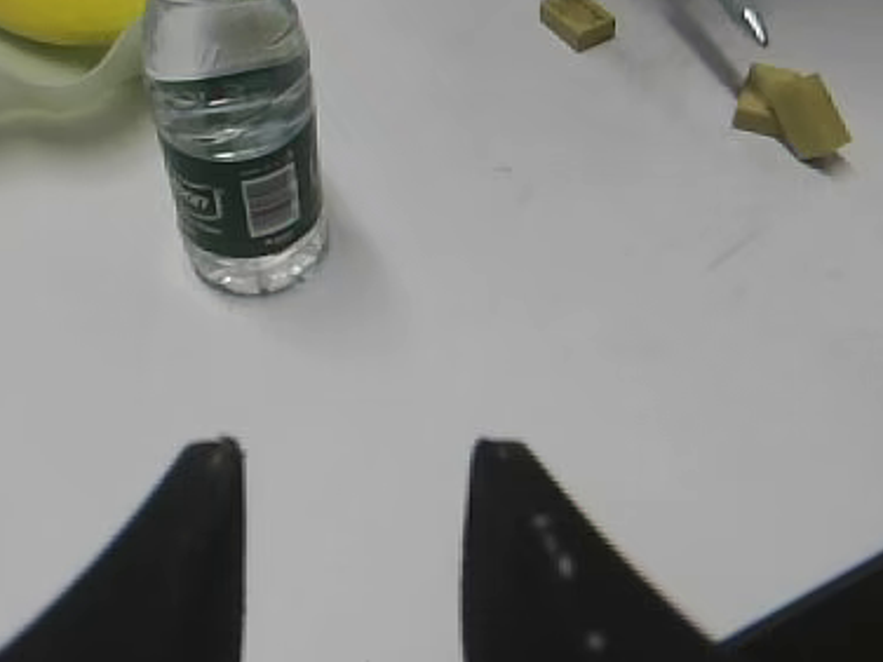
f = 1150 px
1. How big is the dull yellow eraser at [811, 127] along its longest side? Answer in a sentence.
The true length of the dull yellow eraser at [811, 127], not its pixel size, is 44 mm.
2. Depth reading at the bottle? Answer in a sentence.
The photo places the bottle at a depth of 371 mm.
